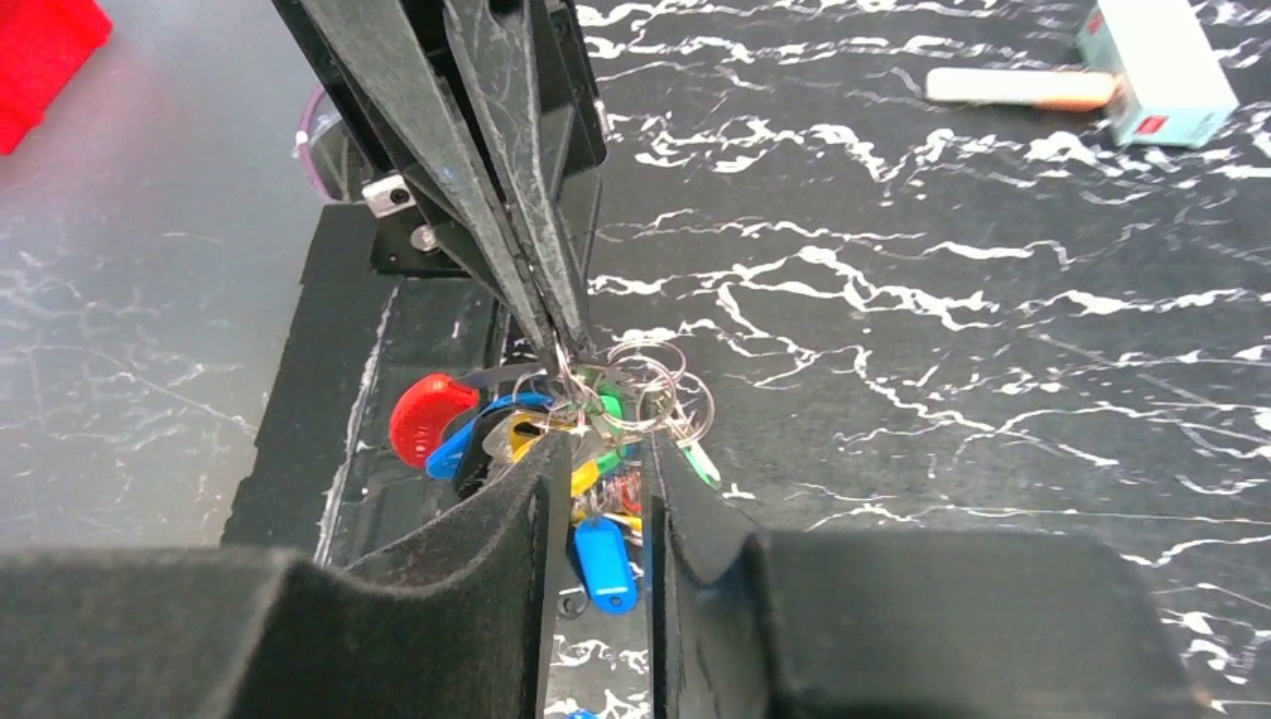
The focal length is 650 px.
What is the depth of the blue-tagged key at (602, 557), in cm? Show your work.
Physical size ~ 4.6 cm
Opposite edges: (592, 519), (619, 613)
Size in pixels = sqrt((619 - 592)**2 + (613 - 519)**2) = 98 px
Distance = focal length * physical size / size in pixels = 650 * 4.6 / 98 = 30.5 cm
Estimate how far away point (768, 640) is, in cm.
3.8
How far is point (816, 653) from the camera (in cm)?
3.1
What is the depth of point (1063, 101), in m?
0.440
